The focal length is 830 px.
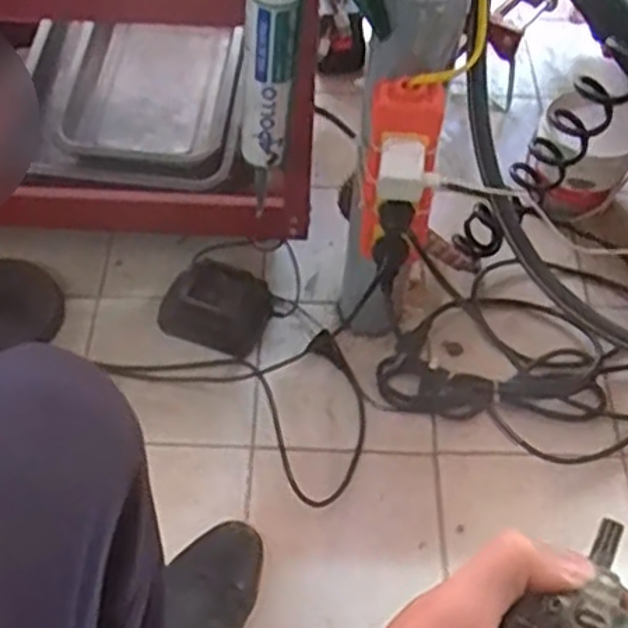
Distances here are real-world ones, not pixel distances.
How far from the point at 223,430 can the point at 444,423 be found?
241 mm

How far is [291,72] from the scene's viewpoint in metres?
0.745

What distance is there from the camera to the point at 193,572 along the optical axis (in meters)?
0.775

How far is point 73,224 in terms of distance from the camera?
1.007 meters

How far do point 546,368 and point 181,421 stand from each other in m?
0.410

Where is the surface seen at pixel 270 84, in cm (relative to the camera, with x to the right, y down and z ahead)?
(-3.9, -20.6, 74.5)

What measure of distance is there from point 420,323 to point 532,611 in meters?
0.679

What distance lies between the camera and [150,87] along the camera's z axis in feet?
3.509

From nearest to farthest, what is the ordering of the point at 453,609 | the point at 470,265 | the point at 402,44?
the point at 453,609, the point at 402,44, the point at 470,265

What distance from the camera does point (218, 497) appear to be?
85.1cm

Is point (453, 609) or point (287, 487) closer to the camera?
point (453, 609)

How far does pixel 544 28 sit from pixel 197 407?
769 mm

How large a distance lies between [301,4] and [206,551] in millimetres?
501

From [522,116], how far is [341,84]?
0.261 metres

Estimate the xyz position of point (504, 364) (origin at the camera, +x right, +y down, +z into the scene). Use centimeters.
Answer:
(21.4, 5.7, 94.4)

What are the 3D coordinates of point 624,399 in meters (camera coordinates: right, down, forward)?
(0.338, 0.093, 0.920)

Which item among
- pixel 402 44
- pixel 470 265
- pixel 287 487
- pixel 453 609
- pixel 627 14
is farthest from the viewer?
pixel 470 265

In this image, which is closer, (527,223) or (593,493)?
(593,493)

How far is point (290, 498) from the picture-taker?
2.793ft

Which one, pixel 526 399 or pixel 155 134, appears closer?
pixel 526 399

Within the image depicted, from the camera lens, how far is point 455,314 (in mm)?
976

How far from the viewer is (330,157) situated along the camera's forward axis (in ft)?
3.764

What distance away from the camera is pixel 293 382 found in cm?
93.9
